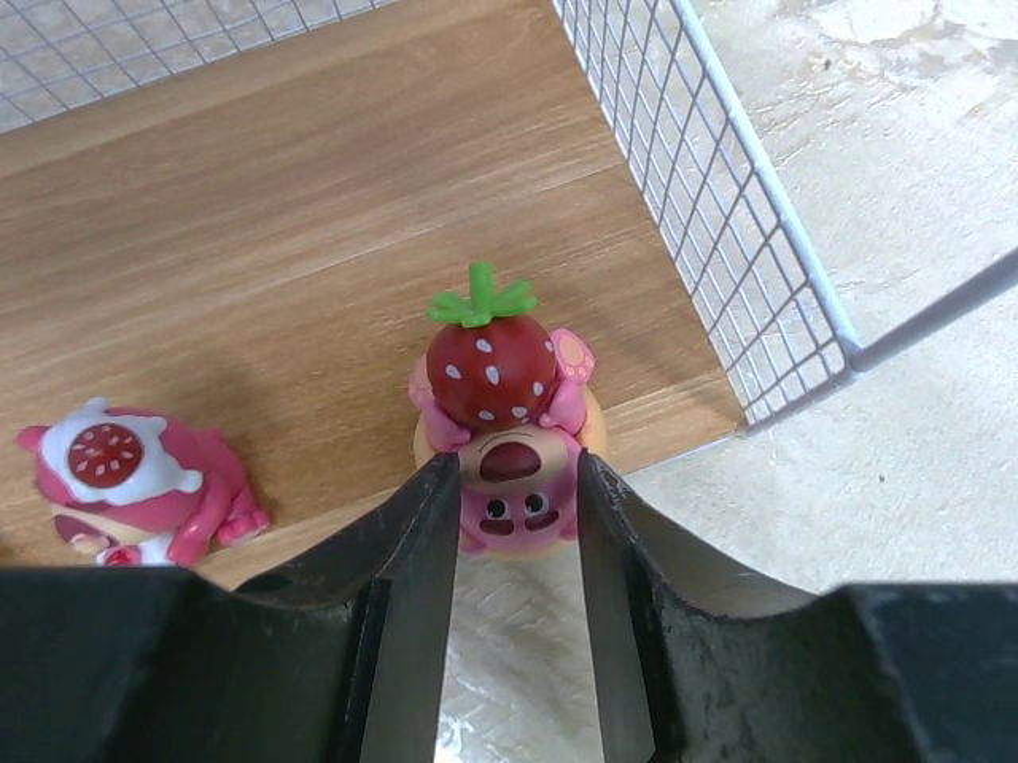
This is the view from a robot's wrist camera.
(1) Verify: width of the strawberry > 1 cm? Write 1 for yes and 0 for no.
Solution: 1
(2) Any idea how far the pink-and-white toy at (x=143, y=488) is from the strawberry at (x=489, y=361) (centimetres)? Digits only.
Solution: 8.1
